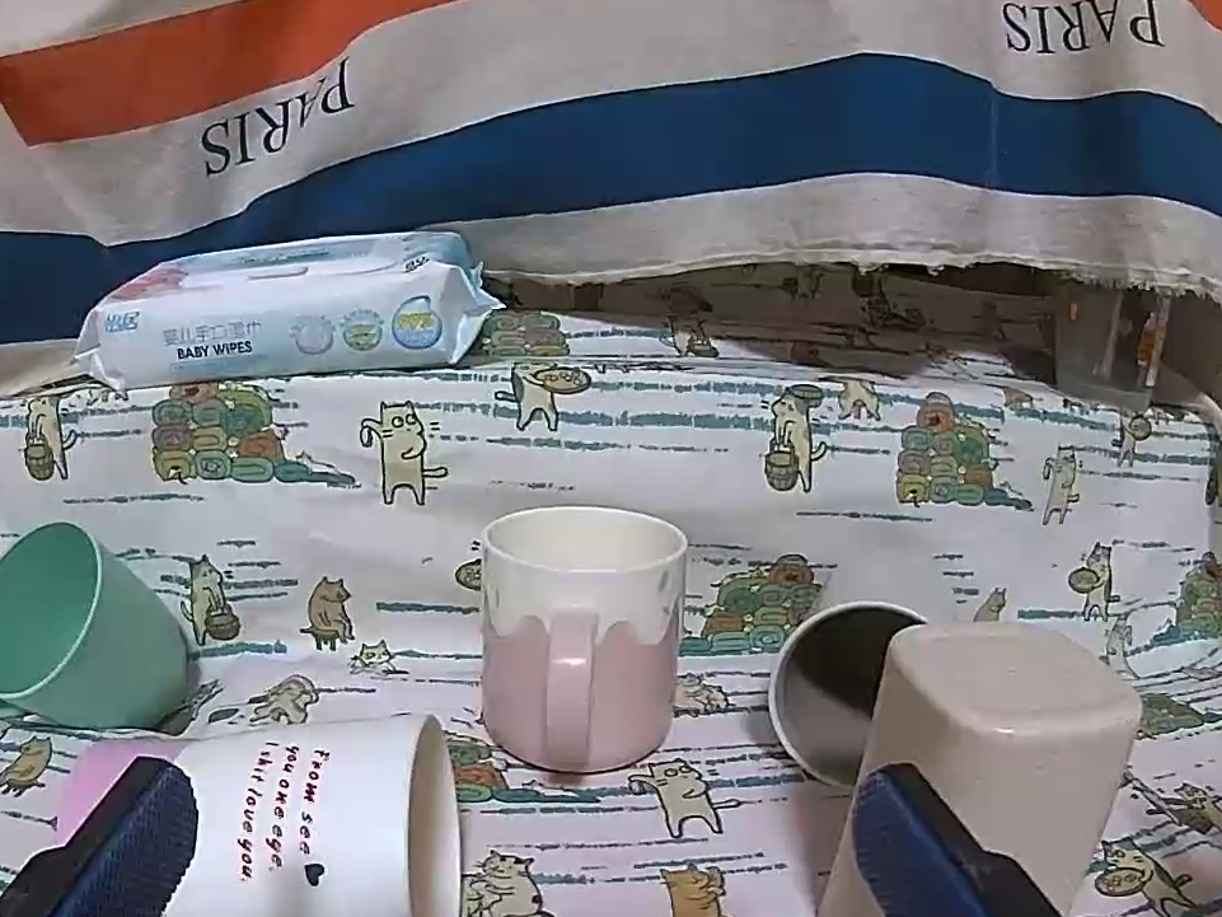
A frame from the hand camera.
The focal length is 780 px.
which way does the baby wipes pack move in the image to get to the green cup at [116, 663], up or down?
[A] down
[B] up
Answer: A
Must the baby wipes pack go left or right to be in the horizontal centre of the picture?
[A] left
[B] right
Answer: B
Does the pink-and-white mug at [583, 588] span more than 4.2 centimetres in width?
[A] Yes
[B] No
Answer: A
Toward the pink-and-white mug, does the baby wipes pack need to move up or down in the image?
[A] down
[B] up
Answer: A
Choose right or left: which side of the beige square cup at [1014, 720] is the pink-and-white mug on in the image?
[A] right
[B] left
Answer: B
